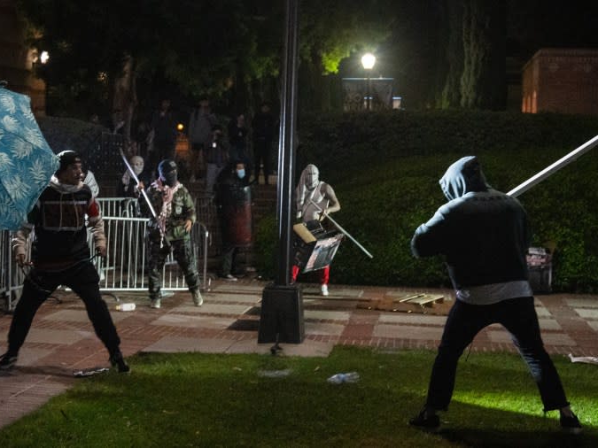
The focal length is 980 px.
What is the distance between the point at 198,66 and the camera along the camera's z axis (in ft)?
75.3

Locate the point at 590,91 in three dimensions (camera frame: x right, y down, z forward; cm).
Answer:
(893, -406, 3040)

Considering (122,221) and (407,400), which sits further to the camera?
(122,221)

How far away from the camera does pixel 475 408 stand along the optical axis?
7301mm

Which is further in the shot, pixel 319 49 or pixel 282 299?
pixel 319 49

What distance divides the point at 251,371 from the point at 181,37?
14.9 m

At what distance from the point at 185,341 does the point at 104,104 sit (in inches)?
992

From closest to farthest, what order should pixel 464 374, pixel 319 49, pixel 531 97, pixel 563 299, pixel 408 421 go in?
pixel 408 421 < pixel 464 374 < pixel 563 299 < pixel 319 49 < pixel 531 97

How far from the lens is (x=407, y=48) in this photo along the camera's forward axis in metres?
35.4

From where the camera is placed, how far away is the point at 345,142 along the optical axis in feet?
76.7

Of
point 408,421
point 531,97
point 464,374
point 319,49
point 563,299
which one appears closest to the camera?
point 408,421

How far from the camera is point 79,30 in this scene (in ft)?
73.5

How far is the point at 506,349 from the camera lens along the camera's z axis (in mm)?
10122

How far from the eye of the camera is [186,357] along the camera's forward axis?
30.3 ft

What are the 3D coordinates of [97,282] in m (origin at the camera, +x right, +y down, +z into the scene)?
(-1.72, 0.50, 8.34)

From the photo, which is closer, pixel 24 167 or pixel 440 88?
pixel 24 167

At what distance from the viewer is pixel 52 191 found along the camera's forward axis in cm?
819

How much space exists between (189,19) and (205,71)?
1.44 metres

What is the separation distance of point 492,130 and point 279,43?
5570 millimetres

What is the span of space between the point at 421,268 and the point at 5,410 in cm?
927

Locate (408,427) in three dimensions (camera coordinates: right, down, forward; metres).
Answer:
(0.75, 1.39, 6.72)

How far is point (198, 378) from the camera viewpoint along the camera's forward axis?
8.21 meters

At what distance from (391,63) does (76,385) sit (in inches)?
1218
